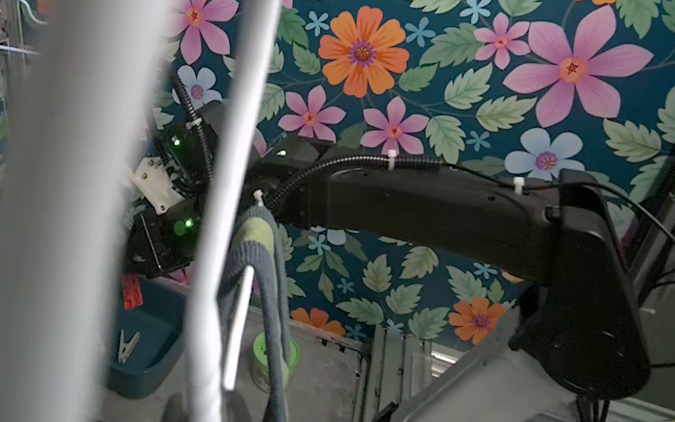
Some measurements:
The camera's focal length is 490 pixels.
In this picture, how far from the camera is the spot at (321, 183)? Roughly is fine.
17 inches.
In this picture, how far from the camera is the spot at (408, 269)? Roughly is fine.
34 inches.
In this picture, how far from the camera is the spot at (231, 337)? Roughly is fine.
5 inches.
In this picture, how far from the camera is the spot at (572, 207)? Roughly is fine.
15 inches.
